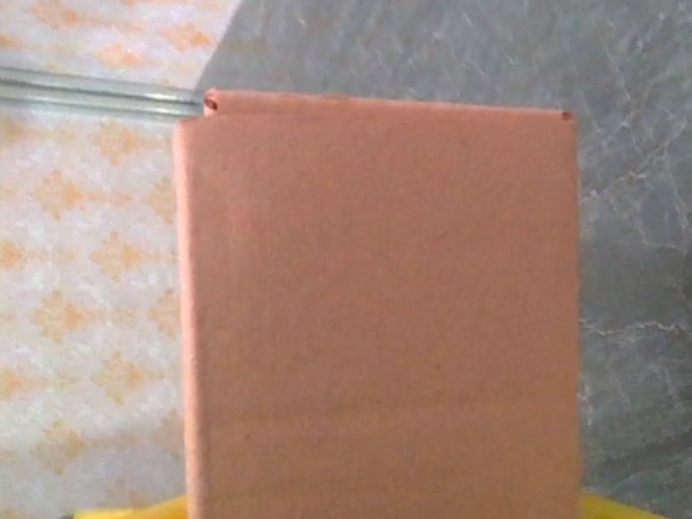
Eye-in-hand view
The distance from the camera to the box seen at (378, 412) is 6.8 cm.
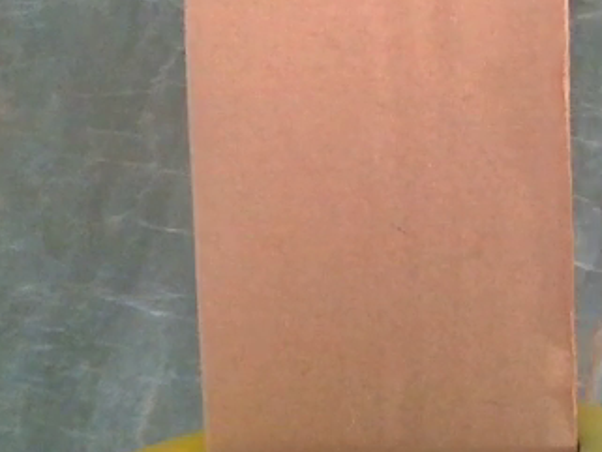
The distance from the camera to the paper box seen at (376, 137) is 7.6 cm.
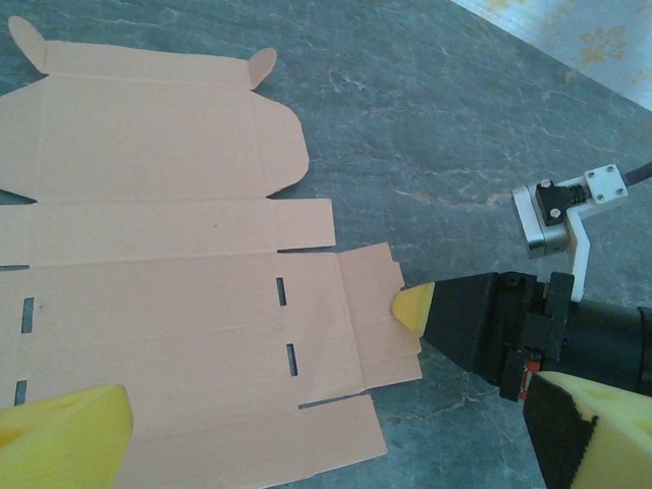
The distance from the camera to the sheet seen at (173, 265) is 25.8 cm.
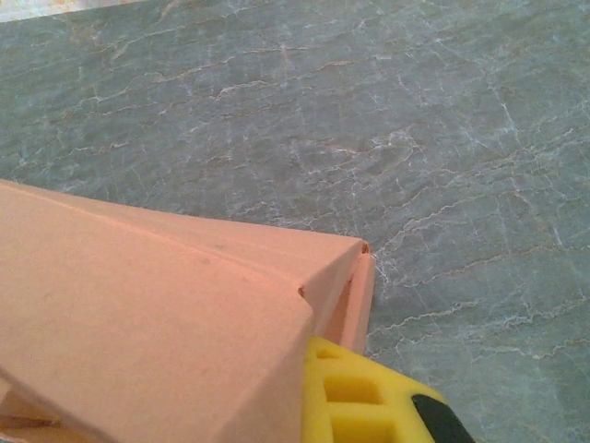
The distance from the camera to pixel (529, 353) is 16.3 cm.
